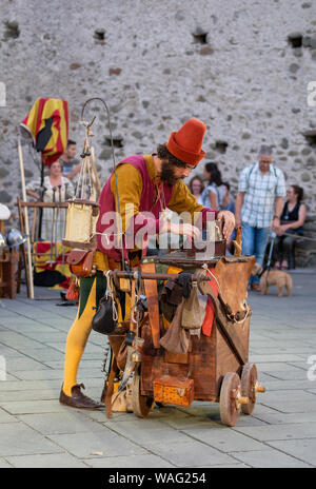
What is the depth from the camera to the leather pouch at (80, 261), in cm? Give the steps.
Opposite edges: (79, 249), (79, 278)
True size across the view ≈ 14.6 cm
Apparent size = 278 − 249 = 29 px
Focal length ≈ 1440 px
Distance = focal length × true size ÷ apparent size = 1440 × 14.6 ÷ 29 = 725.0 cm
